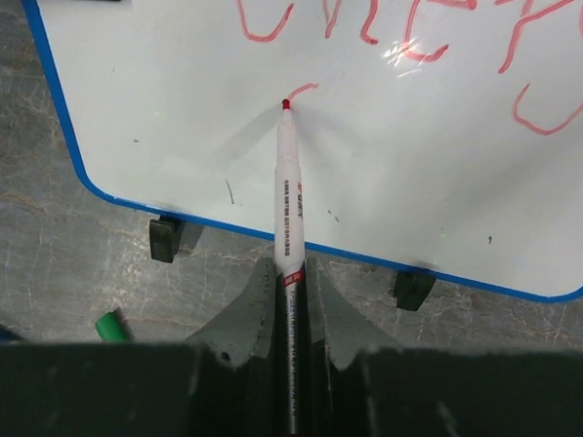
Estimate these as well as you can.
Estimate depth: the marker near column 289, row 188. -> 153 mm
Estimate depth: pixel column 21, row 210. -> 269 mm
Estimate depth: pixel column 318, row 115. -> 179 mm
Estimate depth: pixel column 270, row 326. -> 86 mm
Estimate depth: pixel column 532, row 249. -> 216 mm
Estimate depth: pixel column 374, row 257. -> 243 mm
